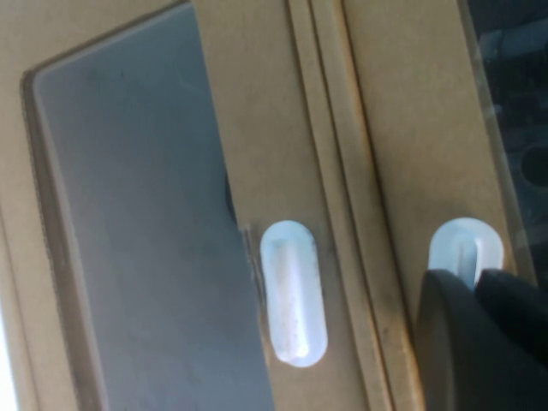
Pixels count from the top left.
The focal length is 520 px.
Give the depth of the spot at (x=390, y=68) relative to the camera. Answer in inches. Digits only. 5.0
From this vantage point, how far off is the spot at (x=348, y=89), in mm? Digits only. 130
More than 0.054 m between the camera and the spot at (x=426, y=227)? Yes
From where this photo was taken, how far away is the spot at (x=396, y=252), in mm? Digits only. 129
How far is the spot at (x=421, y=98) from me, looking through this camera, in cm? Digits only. 12.4
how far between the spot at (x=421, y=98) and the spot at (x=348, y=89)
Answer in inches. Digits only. 0.7
